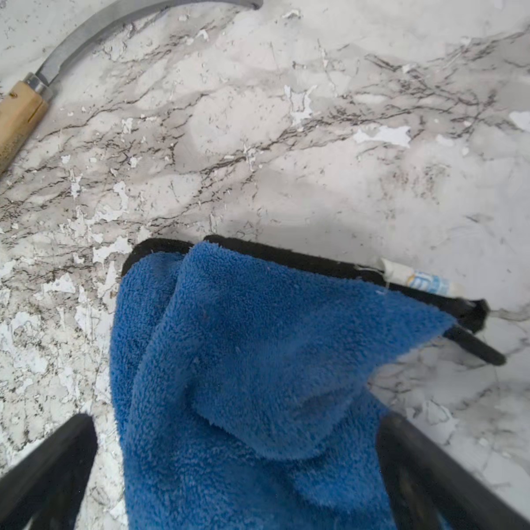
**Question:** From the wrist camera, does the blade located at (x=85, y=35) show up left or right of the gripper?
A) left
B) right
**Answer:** A)

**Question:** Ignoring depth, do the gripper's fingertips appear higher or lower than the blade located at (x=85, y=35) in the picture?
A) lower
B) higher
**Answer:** A)

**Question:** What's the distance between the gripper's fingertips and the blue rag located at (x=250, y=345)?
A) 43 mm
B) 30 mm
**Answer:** A)

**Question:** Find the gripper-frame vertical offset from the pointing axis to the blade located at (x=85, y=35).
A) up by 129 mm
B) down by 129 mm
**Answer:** A)

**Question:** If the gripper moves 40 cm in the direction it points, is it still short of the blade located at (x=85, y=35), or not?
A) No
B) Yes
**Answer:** A)

